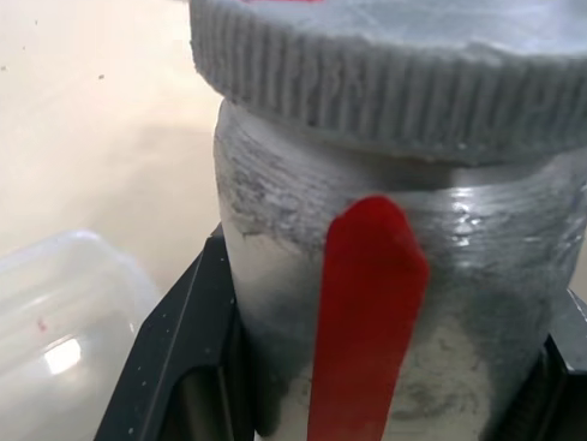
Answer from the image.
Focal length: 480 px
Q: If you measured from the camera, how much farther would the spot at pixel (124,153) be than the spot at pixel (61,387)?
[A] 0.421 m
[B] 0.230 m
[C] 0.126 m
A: [C] 0.126 m
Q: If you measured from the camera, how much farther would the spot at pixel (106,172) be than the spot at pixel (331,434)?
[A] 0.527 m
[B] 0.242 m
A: [B] 0.242 m
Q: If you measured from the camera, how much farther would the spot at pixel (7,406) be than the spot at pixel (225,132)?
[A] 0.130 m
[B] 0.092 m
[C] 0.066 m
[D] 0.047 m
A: [A] 0.130 m
